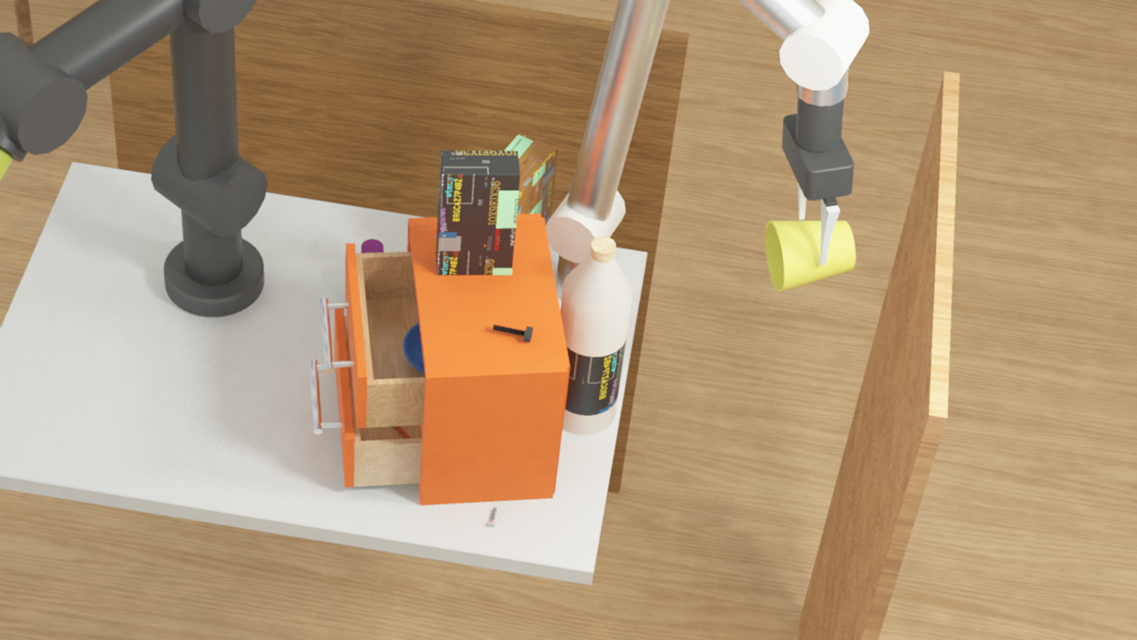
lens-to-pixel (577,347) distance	2.83 m
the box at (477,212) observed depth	2.71 m
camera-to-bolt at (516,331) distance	2.72 m
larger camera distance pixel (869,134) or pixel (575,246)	pixel (869,134)
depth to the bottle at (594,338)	2.81 m
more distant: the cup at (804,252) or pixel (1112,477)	pixel (1112,477)
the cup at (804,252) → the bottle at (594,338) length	0.28 m
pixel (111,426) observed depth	2.90 m
